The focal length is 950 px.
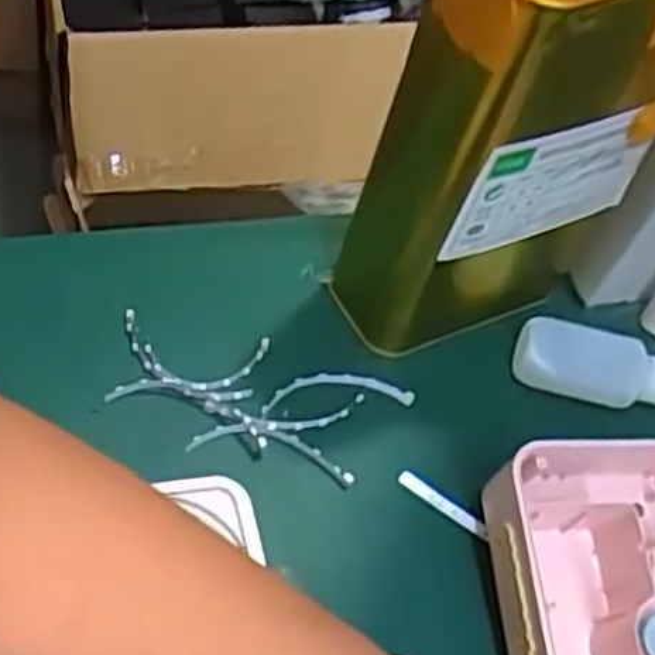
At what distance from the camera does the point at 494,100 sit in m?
0.38

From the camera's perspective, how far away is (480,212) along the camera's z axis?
1.366ft

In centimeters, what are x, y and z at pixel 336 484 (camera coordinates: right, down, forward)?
(0.3, 7.4, 44.4)

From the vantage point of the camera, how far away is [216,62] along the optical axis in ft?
4.03

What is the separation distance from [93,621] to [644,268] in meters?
0.35

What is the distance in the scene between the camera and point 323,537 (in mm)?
447

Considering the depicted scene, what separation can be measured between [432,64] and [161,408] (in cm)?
19.2

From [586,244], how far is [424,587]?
18.7 cm

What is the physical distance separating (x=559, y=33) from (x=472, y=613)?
0.25 m

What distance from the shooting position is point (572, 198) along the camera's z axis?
447mm

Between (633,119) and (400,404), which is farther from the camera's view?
(400,404)

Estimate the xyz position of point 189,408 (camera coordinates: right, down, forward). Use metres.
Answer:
(-0.067, 0.040, 0.454)

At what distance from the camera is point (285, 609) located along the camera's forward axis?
285mm

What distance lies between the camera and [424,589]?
17.54 inches

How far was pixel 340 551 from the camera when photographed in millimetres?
448

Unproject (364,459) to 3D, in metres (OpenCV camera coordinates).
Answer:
(0.016, 0.063, 0.454)

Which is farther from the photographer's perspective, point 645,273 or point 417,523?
point 645,273

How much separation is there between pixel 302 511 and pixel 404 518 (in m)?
0.05

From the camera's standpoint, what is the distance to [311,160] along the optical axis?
4.822 ft

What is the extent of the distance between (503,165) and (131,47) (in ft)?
2.83

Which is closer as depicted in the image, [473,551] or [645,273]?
[473,551]
